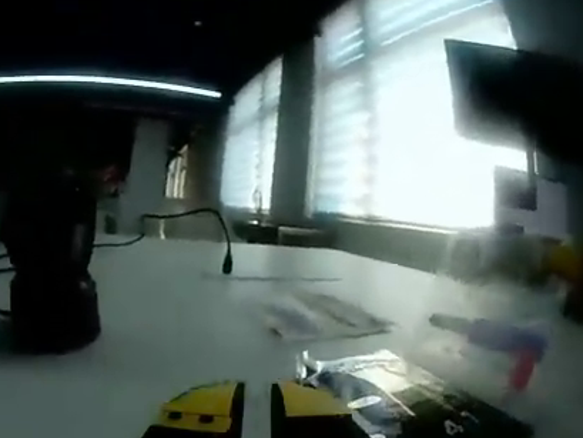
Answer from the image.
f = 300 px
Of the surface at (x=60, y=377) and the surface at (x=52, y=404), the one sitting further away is the surface at (x=60, y=377).
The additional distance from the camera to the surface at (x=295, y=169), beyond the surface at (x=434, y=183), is 111 cm.
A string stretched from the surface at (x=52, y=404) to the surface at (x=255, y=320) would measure 26 cm.
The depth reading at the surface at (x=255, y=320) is 35 cm.
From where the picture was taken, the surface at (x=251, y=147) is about 334 cm away.
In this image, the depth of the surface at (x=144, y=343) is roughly 23 cm.
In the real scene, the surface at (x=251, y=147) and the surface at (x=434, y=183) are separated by 230 cm, point to point.
